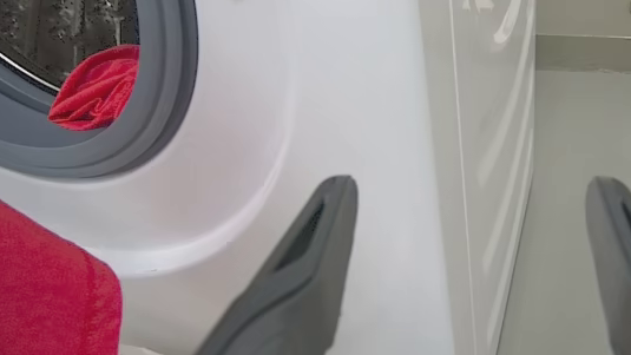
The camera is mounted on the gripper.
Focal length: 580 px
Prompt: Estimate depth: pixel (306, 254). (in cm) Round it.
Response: Depth: 9 centimetres.

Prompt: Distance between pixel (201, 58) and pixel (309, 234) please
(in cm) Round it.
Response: Around 27 centimetres.

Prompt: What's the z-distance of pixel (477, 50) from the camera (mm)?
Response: Depth: 351 millimetres.

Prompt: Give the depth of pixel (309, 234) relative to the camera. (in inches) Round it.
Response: 4 inches or so.

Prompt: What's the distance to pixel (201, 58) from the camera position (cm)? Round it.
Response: I'd say 35 centimetres.

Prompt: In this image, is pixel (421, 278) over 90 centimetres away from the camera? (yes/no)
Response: No.

